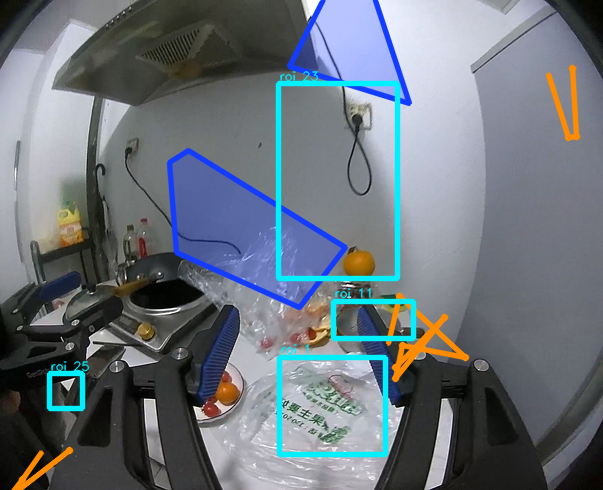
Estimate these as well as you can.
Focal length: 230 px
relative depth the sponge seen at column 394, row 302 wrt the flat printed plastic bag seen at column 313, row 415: 39 cm
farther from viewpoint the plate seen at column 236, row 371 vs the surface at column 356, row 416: the plate seen at column 236, row 371
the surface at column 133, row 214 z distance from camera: 90 cm
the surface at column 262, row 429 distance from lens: 30 cm
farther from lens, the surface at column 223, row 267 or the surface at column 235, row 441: the surface at column 223, row 267
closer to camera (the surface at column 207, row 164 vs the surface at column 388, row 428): the surface at column 388, row 428
